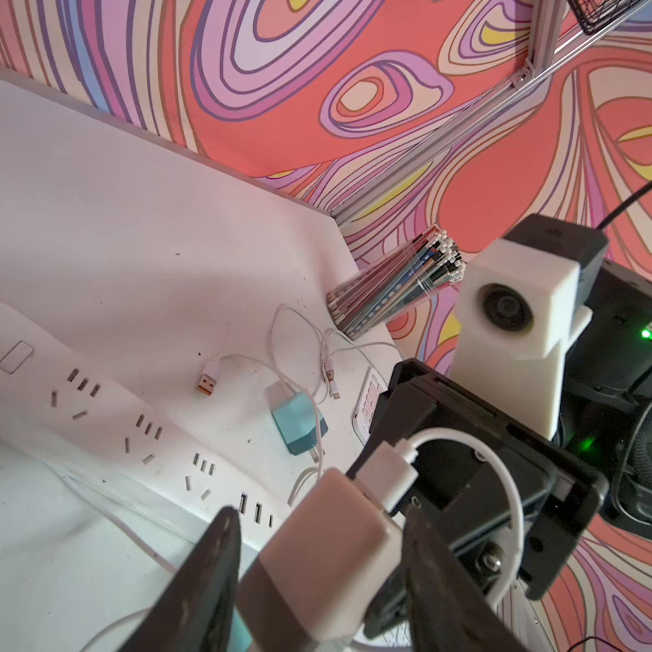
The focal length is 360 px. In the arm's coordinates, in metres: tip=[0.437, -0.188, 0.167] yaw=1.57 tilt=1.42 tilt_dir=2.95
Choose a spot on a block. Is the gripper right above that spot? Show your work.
Block: pixel (329, 558)
Where the gripper would land: (262, 545)
Error right in the picture ≈ 0.011 m
Error up in the picture ≈ -0.004 m
Picture right, in the arm's axes = (cos(yaw), sin(yaw)) = (cos(1.57), sin(1.57)) = (0.001, 1.000)
Picture up, in the arm's axes = (-sin(yaw), cos(yaw)) = (-1.000, 0.001)
Move = error right × picture right + error up × picture up = 0.011 × (0.001, 1.000) + (-0.004) × (-1.000, 0.001) = (0.004, 0.011) m
New position = tip + move = (0.437, -0.188) + (0.004, 0.011) = (0.441, -0.177) m
Distance to move = √(0.004² + 0.011²) = 0.012 m
Lined up (within 0.02 m)? 0.012 < 0.02, so yes
